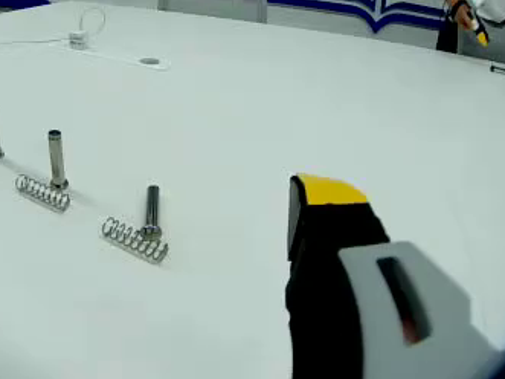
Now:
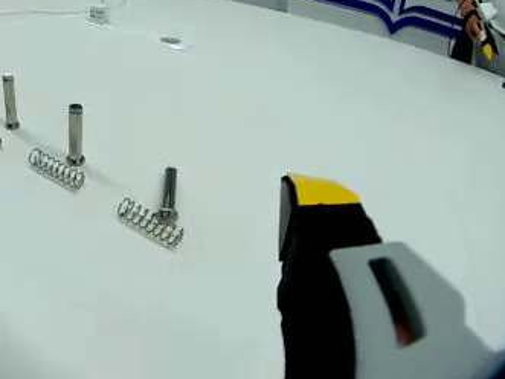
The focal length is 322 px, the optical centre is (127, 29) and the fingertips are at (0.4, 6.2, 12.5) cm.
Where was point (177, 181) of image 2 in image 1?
[160, 199]
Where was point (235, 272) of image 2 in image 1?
[223, 282]
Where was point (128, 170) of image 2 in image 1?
[111, 190]
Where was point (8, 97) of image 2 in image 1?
out of view
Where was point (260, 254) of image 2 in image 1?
[247, 263]
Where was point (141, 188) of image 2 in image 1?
[124, 208]
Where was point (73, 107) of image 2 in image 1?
[53, 134]
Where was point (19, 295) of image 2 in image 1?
[11, 312]
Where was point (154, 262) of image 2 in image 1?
[141, 276]
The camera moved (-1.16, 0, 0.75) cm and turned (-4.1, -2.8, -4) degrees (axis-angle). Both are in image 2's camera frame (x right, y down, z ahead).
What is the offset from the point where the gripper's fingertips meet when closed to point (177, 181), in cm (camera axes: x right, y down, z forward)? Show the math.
In image 1: (160, 199)
Lens distortion: too large to triangulate
Depth by eye ≈ 25.4 cm
Right of the camera ≈ 4.3 cm
Down from the camera ≈ 13.1 cm
From the fingertips = (right, down, depth) - fingertips = (4.3, 13.1, 25.4) - (0.4, 6.2, 12.5) = (3.9, 6.9, 12.9) cm
Between the fingers? no
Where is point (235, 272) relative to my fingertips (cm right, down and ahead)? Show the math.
In image 1: (223, 282)
Lens distortion: too large to triangulate
Depth by eye ≈ 16.1 cm
Right of the camera ≈ 7.2 cm
Down from the camera ≈ 16.2 cm
From the fingertips = (right, down, depth) - fingertips = (7.2, 16.2, 16.1) - (0.4, 6.2, 12.5) = (6.8, 10.0, 3.6) cm
Between the fingers? no
